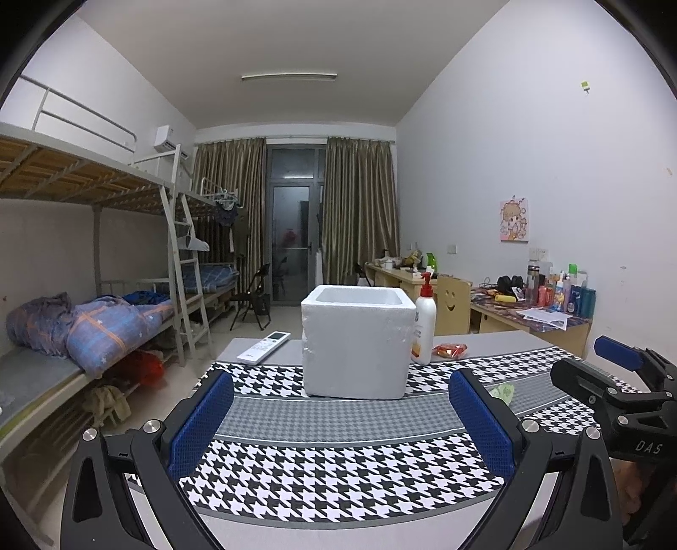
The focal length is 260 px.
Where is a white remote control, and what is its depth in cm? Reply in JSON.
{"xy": [273, 340], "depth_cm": 61.9}
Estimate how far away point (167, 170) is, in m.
2.77
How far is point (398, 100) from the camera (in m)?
2.90
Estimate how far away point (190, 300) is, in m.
1.77
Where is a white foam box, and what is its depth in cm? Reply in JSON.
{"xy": [358, 331], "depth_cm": 38.7}
